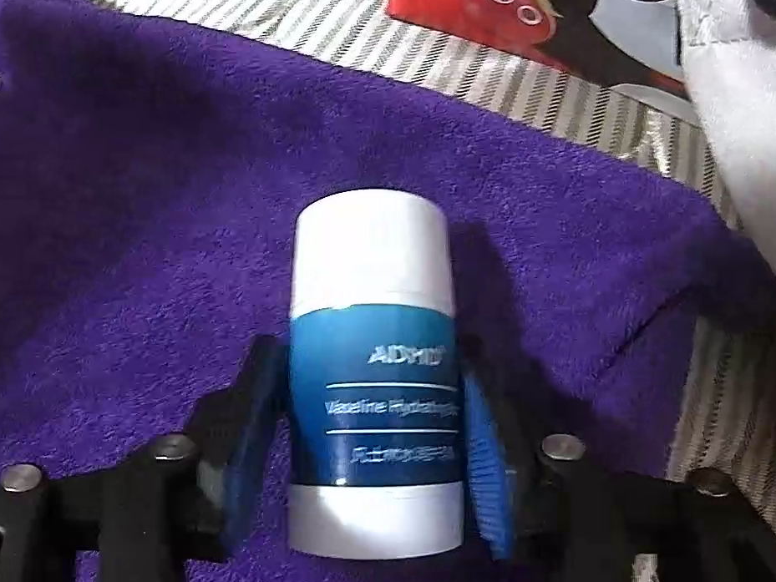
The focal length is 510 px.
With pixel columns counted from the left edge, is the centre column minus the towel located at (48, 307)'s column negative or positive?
positive
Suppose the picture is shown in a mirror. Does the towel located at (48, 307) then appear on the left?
no
